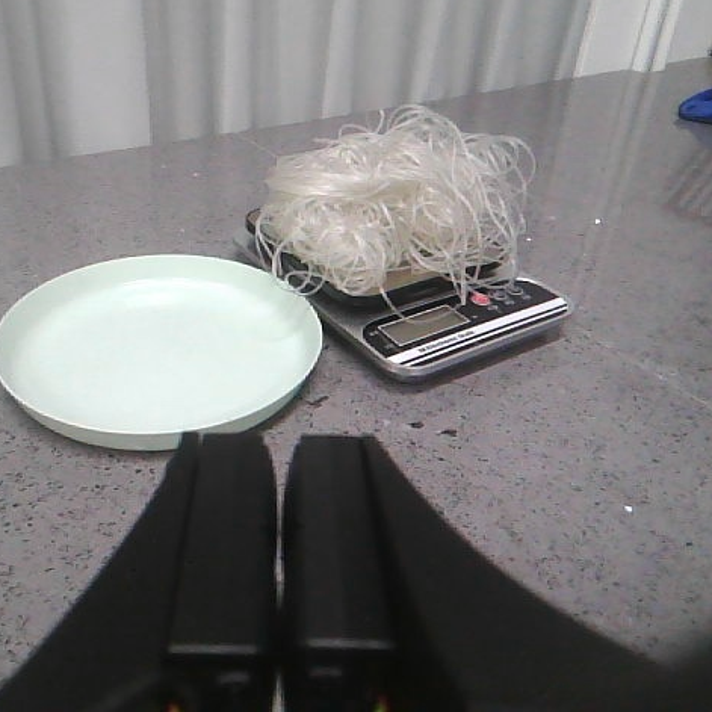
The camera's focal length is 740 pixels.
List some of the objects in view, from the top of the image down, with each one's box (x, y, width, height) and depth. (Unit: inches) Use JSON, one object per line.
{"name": "white noodle bundle", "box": [255, 106, 279, 195], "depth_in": 17.2}
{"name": "digital scale", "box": [236, 212, 337, 170], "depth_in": 16.9}

